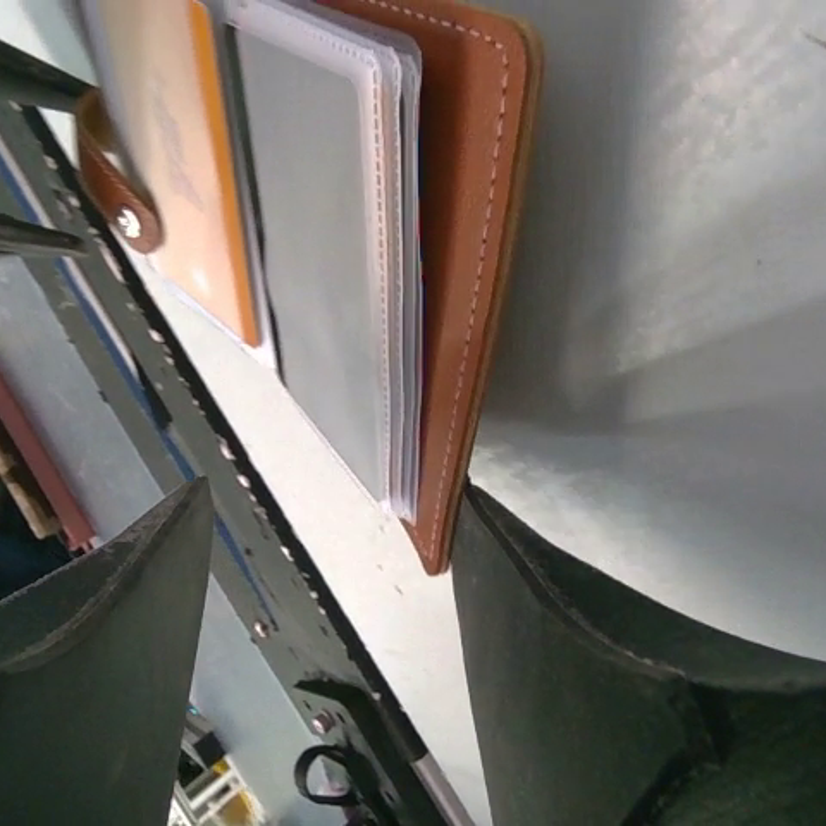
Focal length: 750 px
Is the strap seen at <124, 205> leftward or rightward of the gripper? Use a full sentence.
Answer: From the hand's current position, the strap seen at <124, 205> is to the left.
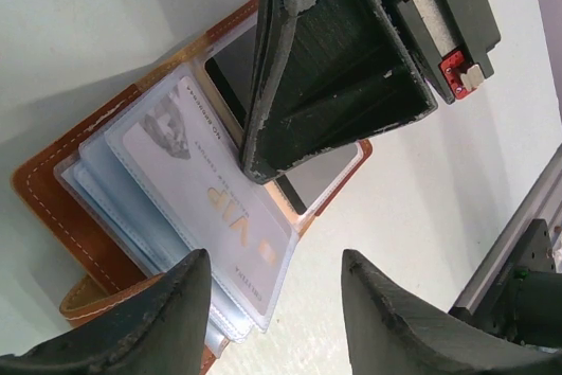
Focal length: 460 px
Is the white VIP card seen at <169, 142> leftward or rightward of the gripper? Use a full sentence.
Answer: From the hand's current position, the white VIP card seen at <169, 142> is to the left.
